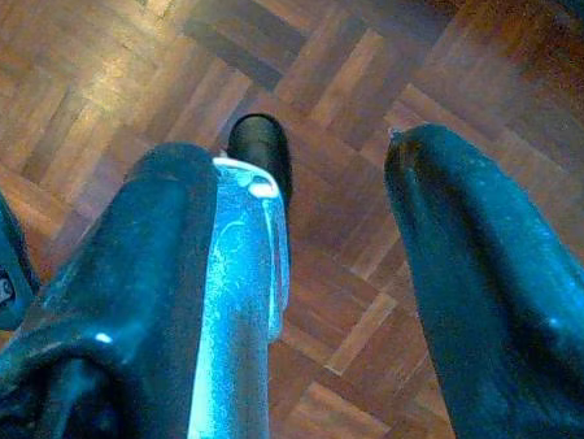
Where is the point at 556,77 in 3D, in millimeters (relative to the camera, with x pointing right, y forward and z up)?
(316, 602, 170)

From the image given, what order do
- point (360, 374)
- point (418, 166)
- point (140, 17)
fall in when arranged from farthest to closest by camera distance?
point (360, 374)
point (140, 17)
point (418, 166)

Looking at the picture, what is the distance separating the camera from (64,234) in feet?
2.131

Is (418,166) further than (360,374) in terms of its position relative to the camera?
No

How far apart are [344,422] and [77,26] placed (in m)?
0.608

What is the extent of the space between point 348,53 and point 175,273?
57.6cm

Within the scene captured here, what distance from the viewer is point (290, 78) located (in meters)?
0.602

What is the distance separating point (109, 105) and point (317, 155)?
0.837 ft

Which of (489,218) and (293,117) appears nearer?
(489,218)

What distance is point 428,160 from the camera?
0.080m

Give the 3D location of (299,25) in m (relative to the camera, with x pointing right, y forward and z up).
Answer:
(0.008, 0.587, 0.225)

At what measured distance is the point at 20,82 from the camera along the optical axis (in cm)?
60.7

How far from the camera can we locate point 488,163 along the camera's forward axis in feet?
0.246

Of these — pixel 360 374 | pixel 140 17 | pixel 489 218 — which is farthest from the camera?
pixel 360 374

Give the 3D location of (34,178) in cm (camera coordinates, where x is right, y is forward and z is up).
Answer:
(-31.5, 63.3, 5.1)

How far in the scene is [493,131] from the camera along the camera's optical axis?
24.51 inches

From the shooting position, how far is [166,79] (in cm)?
60.4

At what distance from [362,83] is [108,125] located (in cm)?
30.9

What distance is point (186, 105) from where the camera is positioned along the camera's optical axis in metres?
0.611

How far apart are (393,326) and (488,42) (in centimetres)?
37.2

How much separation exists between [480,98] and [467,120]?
0.098ft

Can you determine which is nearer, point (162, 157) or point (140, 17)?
point (162, 157)

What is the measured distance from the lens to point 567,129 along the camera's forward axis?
619mm
